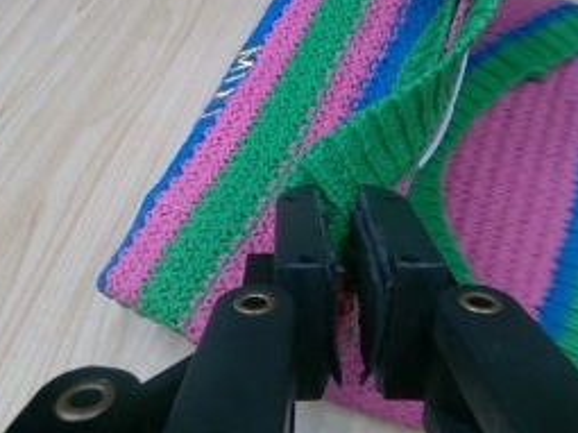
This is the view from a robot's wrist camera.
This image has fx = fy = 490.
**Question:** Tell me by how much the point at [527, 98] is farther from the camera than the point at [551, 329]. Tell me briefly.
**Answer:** 1.4 in, approximately.

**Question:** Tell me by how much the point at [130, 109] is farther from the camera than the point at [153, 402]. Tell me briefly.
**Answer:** 6.6 in, approximately.

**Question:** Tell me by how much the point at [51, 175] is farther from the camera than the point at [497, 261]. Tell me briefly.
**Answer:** 3.1 in, approximately.

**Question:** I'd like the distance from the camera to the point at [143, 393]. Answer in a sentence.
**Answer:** The camera is 2.4 in from the point at [143, 393].

